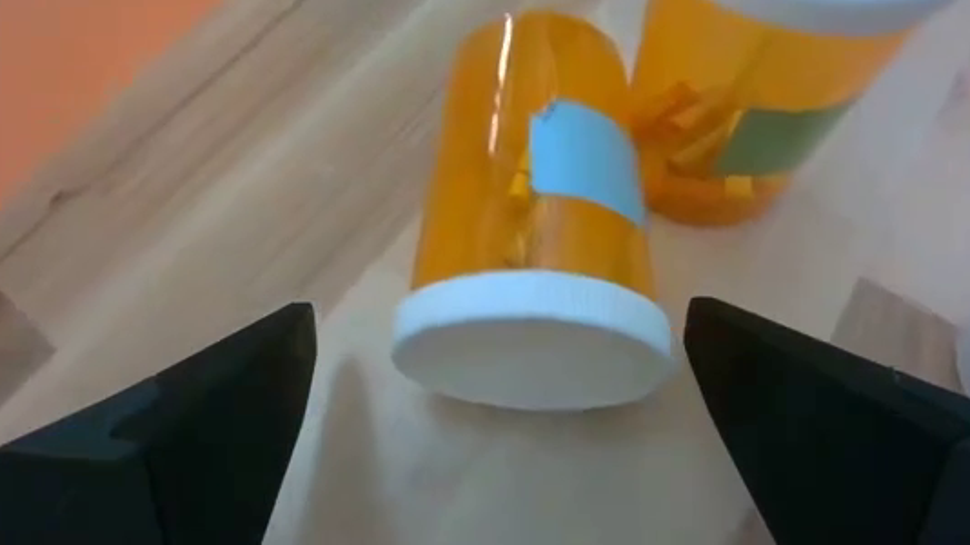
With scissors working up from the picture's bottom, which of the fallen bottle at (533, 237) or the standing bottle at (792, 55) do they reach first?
The fallen bottle

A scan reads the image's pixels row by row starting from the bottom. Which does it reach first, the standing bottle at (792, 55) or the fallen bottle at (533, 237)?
The fallen bottle

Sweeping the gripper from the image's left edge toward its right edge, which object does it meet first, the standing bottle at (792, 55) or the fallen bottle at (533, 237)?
The fallen bottle

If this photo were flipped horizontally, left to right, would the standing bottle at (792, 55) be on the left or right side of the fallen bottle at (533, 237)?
Left

